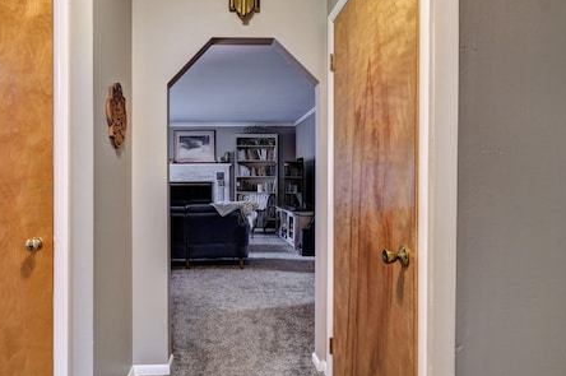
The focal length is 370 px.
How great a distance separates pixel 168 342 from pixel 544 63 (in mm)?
2154

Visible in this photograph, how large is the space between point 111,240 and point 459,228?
1.42 metres

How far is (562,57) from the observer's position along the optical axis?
102cm

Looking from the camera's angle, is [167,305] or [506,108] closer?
[506,108]

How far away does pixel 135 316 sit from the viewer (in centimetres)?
205

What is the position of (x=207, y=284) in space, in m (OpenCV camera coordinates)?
(-0.85, 1.06, 3.97)

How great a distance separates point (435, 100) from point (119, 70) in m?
1.47

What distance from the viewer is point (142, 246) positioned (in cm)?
204

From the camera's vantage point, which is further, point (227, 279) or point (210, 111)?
point (210, 111)

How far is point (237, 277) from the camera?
4.32 meters

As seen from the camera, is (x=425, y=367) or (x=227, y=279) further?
(x=227, y=279)

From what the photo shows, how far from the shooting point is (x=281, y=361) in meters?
2.33

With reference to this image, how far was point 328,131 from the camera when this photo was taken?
208 cm

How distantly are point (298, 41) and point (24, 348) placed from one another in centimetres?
200

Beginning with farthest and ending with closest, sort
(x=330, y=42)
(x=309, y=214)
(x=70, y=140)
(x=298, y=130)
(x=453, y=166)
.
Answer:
1. (x=298, y=130)
2. (x=309, y=214)
3. (x=330, y=42)
4. (x=70, y=140)
5. (x=453, y=166)

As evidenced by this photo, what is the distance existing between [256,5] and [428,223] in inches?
64.1

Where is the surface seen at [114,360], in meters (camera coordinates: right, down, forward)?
(-0.82, 0.83, 1.70)

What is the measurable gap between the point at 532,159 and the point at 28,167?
1636 millimetres

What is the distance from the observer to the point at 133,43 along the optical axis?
2001 millimetres

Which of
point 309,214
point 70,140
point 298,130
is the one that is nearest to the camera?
point 70,140

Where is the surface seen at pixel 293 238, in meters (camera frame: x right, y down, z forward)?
(0.15, 0.87, 6.33)

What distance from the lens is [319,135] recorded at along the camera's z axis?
85.0 inches

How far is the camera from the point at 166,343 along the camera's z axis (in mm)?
2091
